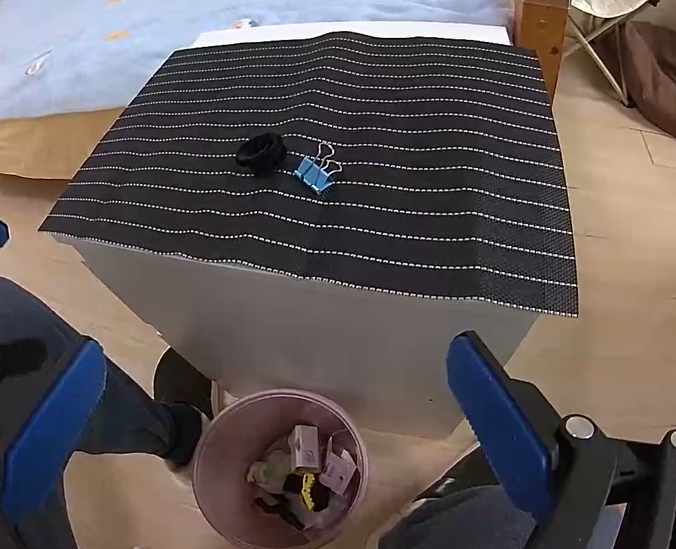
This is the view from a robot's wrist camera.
**So how far away from us is the spot at (308,496) in this picture in millimeters? A rough figure will do. Format: JSON**
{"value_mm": 566}

**Along the viewing direction, how far away is the spot at (93,266) in millimeters? A rough figure will do. Format: JSON**
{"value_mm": 357}

**please estimate depth for the spot at (581,255)
In millimeters, please. A rough figure will do. Format: JSON**
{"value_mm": 777}

**Say the depth of the spot at (512,23). In millimeters, please. A rough figure will do. Format: JSON**
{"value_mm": 444}

